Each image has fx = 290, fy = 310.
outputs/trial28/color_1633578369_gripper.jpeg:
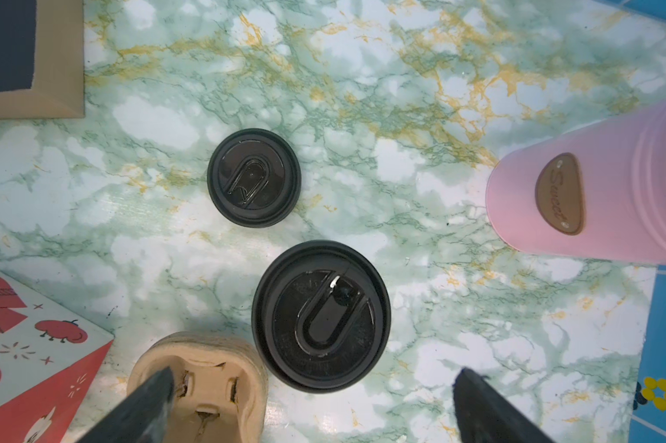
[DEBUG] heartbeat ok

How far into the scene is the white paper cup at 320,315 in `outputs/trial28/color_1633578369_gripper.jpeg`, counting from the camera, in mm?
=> Around 171 millimetres
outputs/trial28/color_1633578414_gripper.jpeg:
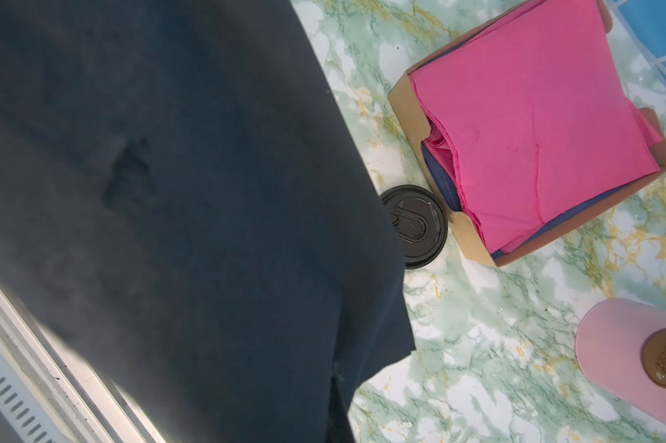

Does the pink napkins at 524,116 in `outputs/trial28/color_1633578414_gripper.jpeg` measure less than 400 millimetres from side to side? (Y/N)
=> Y
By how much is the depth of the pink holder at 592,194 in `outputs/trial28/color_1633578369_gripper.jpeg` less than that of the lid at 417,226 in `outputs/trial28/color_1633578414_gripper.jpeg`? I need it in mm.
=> 122 millimetres
